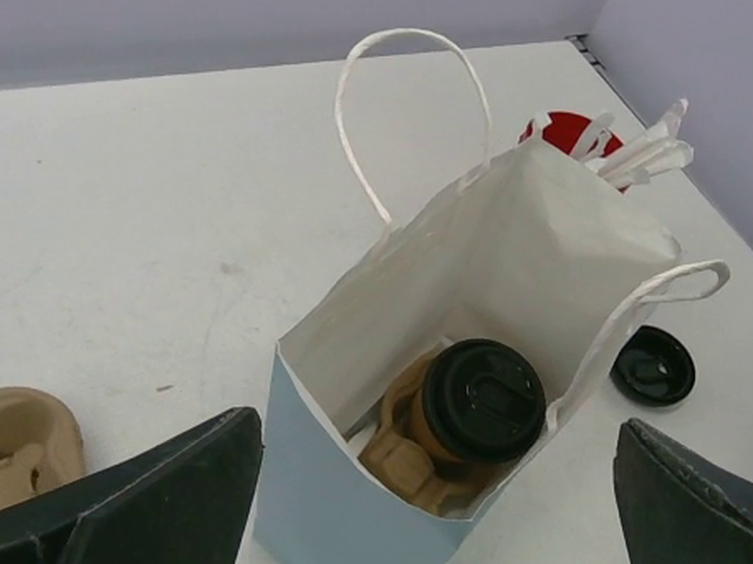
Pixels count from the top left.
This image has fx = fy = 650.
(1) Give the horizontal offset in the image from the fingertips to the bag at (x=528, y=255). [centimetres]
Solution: right 4.8
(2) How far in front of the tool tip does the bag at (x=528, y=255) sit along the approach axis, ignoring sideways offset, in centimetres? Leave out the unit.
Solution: 23.8
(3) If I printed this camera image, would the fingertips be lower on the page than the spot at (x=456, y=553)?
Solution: no
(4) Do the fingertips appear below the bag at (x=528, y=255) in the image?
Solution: yes
